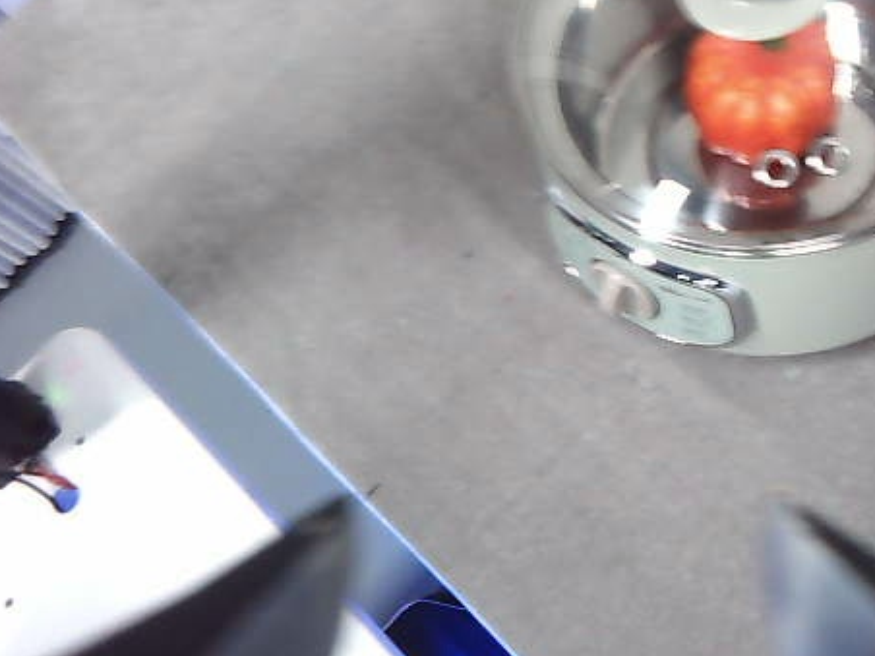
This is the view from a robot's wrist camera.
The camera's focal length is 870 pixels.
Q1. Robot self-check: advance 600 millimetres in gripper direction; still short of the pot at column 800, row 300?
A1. No.

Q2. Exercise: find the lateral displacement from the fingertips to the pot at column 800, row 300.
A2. Right by 109 millimetres.

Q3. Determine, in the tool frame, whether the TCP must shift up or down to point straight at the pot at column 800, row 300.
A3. Down.

